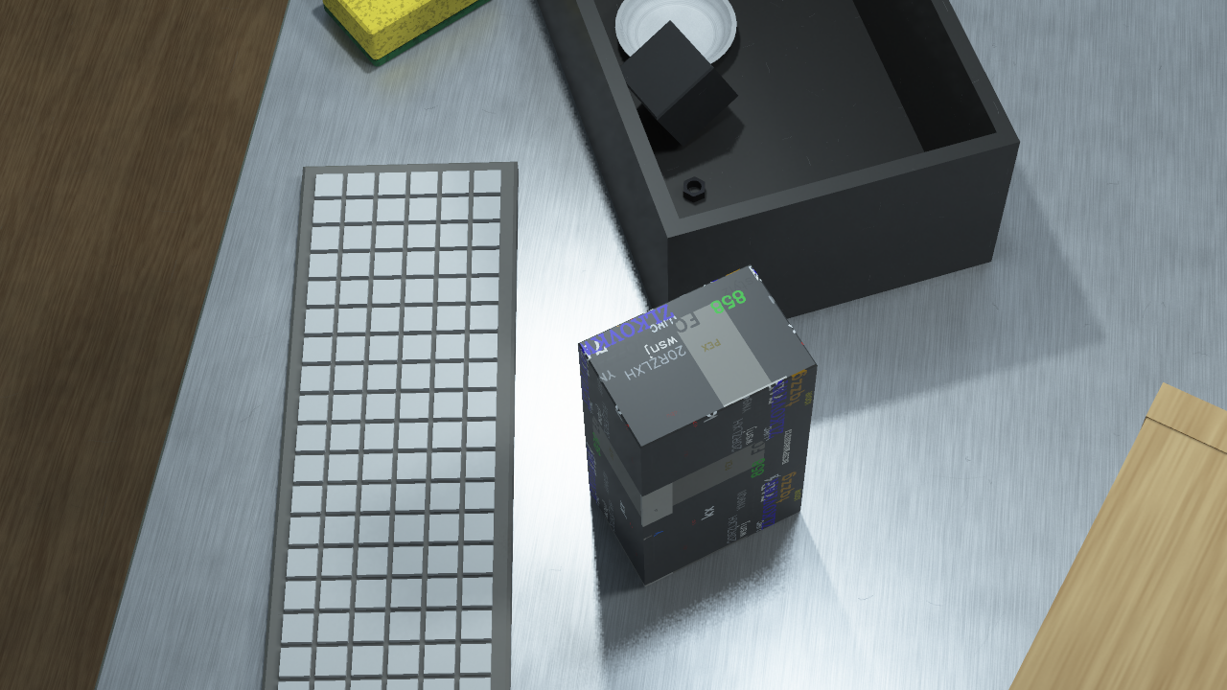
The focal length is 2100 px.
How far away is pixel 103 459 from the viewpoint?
6.661 feet

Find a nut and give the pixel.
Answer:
(697,184)

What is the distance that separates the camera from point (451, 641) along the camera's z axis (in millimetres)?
1109

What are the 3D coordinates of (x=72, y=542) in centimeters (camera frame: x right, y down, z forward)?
(-51.2, 18.7, 198.6)

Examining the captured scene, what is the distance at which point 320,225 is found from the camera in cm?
124.5

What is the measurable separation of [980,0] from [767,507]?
399mm

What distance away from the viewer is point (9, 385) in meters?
2.08

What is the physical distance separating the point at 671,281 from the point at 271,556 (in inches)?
10.48

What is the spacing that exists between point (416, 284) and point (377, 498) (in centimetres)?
13.9

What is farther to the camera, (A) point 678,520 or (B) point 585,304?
(B) point 585,304

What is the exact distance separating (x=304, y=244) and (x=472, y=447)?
0.566 feet

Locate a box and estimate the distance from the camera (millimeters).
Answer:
[697, 423], 1004 millimeters

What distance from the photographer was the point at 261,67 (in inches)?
89.28

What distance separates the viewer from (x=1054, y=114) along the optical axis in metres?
1.29

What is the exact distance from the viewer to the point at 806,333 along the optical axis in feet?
3.98

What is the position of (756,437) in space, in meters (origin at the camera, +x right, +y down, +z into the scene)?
(0.072, 0.046, 1.050)

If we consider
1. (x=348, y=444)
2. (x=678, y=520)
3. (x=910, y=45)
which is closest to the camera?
(x=678, y=520)

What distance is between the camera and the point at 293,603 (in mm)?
1119

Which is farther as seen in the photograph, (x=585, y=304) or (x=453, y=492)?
(x=585, y=304)
